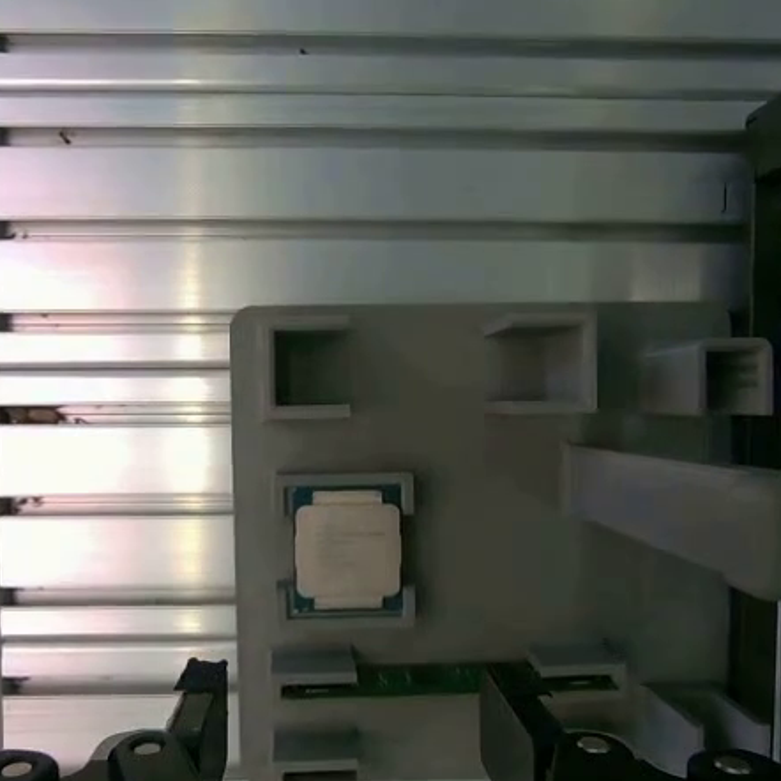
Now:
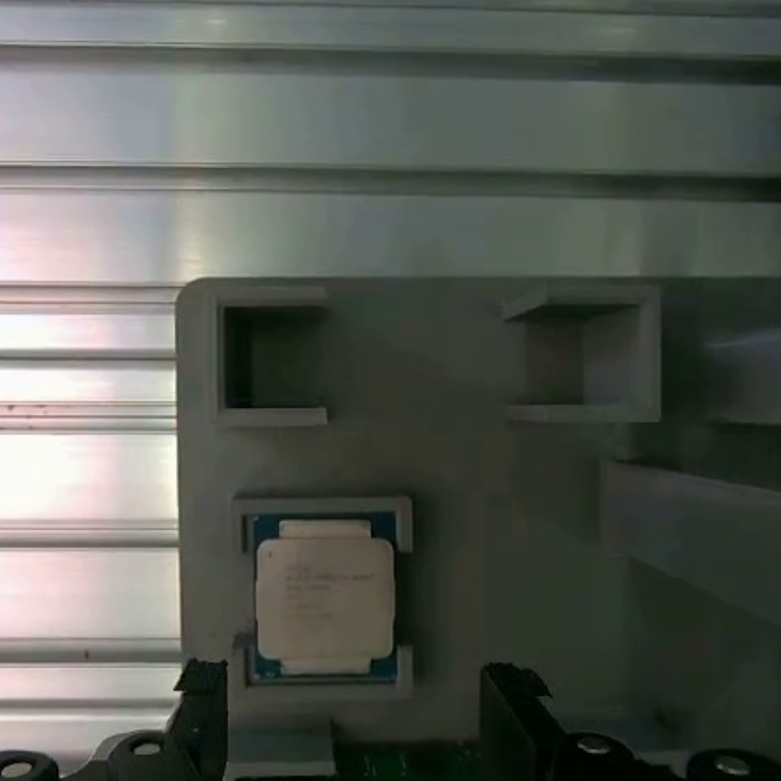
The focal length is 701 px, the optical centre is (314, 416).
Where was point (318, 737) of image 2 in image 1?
[343, 657]
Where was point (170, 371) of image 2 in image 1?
[225, 378]
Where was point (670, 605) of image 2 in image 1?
[615, 556]
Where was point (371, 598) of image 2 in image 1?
[383, 549]
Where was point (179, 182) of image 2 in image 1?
[230, 231]
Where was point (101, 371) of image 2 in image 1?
[170, 378]
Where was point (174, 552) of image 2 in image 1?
[229, 518]
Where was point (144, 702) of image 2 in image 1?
[204, 636]
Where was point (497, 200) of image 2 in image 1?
[477, 243]
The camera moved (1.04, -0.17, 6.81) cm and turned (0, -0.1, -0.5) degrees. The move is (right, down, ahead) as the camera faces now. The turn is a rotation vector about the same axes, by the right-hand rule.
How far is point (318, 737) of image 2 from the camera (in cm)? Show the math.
Same point in image 1: (343, 657)
Lens distortion: small
With the camera's turn undone = (343, 657) rotated by (0, 0.1, 0.5) degrees = (342, 657)
Shift in y = 657 − 737 = -80 px
Pixels from centre = 657 − 416 = 241 px
Depth = (focal length × move down − pixels from centre × move ahead) / shift = (701 × (-0.17) − 241 × 6.81) / (-80) = (-119.17 − 1641.21) / (-80) = -1760.38 / (-80) = 22.0 cm
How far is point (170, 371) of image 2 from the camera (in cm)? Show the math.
Same point in image 1: (225, 378)
Lens distortion: small
With the camera's turn undone = (225, 378) rotated by (0, 0.1, 0.5) degrees = (227, 377)
Shift in x = 227 − 170 = 57 px
Pixels from centre = 227 − 314 = -87 px
Depth = (focal length × move right − pixels from centre × move ahead) / shift = (701 × 1.04 − (-87) × 6.81) / 57 = (729.04 − (-592.47)) / 57 = 1321.51 / 57 = 23.2 cm
